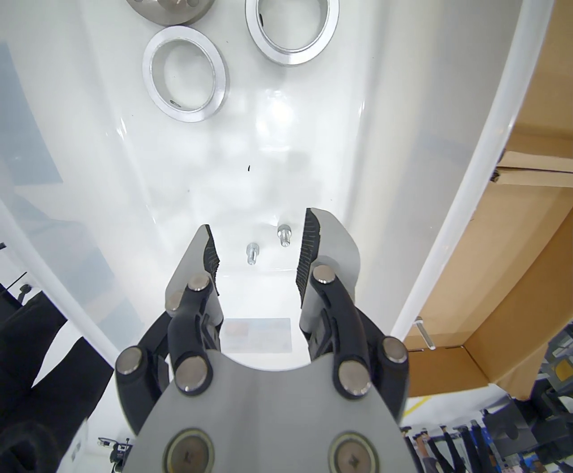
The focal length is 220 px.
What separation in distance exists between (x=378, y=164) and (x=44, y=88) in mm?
230

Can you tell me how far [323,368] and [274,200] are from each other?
140 mm

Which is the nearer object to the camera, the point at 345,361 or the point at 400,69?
the point at 345,361

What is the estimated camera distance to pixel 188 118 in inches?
5.42

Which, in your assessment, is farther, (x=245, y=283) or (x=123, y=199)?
(x=245, y=283)

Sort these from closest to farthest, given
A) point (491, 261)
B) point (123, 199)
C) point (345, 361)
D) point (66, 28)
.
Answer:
1. point (345, 361)
2. point (66, 28)
3. point (123, 199)
4. point (491, 261)

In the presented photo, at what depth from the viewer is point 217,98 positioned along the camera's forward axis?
5.21 inches

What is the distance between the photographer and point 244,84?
13.6 cm

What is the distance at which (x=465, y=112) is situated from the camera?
112mm

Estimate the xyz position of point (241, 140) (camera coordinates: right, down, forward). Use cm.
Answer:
(-2.6, -6.4, 15.6)

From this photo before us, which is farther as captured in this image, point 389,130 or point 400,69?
point 389,130

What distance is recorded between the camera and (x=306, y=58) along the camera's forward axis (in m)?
0.12

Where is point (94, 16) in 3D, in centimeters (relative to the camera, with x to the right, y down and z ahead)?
(-10.7, -12.6, 11.4)

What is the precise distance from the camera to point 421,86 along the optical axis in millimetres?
135

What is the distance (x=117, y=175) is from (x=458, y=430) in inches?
242.23

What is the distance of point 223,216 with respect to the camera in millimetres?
193

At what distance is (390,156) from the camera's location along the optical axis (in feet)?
0.53

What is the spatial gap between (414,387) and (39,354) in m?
0.98

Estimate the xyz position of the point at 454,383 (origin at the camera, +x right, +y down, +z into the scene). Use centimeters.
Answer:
(26.0, 22.4, 28.8)

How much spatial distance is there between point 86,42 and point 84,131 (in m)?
0.06

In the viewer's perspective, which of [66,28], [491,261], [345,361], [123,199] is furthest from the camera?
[491,261]

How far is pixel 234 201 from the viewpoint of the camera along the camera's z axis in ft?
0.60

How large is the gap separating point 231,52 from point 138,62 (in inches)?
2.30
